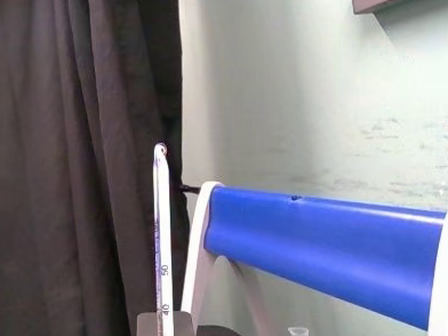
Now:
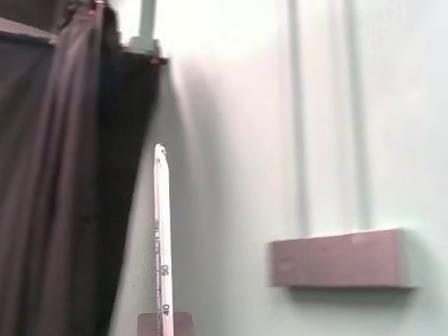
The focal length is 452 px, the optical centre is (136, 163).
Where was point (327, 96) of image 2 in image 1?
out of view
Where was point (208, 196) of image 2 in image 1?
out of view
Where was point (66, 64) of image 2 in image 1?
out of view
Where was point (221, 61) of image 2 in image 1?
out of view
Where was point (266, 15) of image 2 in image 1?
out of view
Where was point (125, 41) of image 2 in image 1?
out of view
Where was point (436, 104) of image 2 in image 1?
out of view
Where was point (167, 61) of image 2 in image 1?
out of view
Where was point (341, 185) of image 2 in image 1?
out of view
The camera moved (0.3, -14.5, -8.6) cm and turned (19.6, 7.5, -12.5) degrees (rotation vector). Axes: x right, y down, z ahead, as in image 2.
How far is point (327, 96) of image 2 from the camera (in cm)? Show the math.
Match in image 1: out of view, so can't triangulate
Depth by eye: about 86.3 cm
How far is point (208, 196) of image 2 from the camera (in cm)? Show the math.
Match in image 1: out of view, so can't triangulate
Depth by eye: about 113.8 cm
